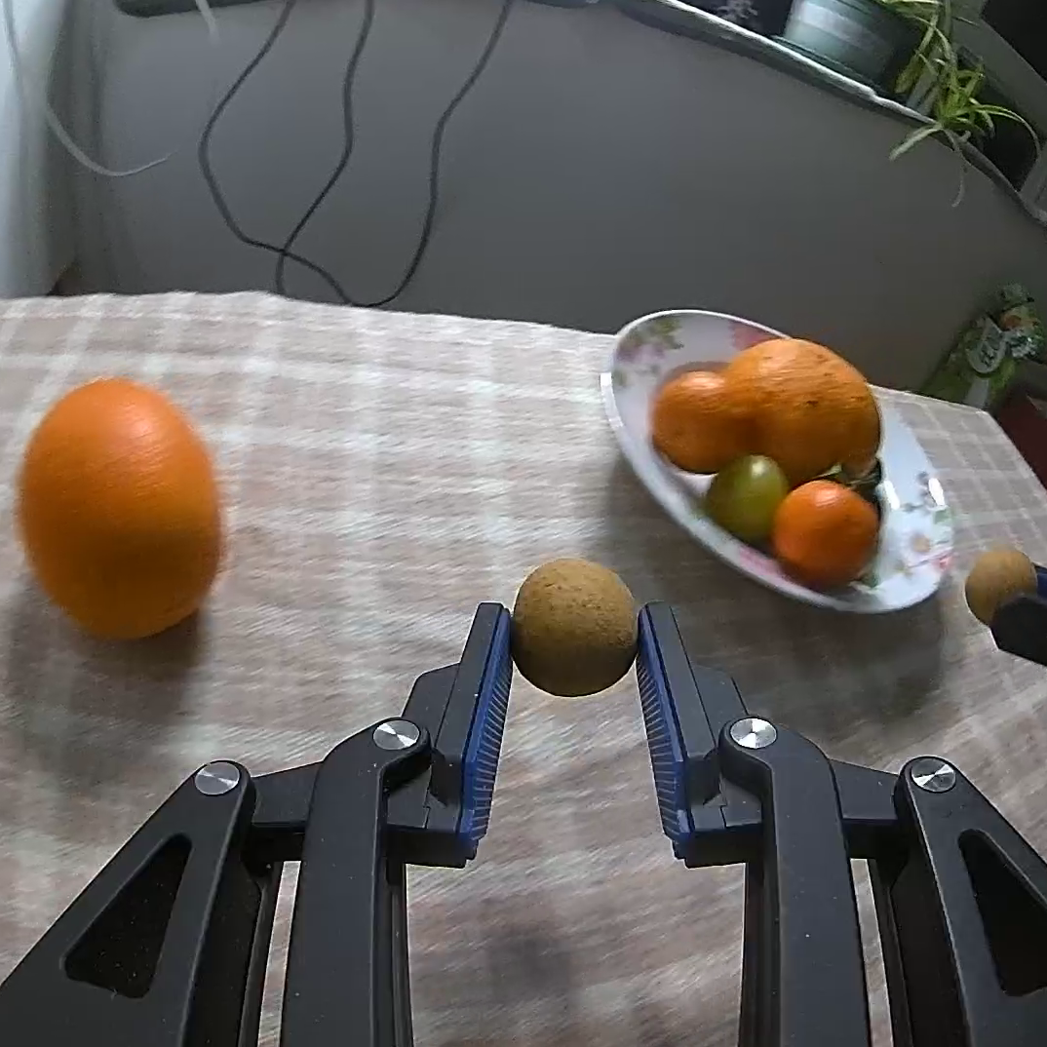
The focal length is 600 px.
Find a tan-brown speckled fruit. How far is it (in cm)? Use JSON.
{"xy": [574, 625], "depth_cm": 10.9}
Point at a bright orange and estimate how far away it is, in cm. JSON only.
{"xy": [118, 510], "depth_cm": 11.1}
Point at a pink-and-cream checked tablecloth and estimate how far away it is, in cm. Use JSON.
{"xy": [353, 404], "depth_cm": 22.8}
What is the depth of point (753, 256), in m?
0.63
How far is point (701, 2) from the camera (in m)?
0.95
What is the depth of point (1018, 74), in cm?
112.0
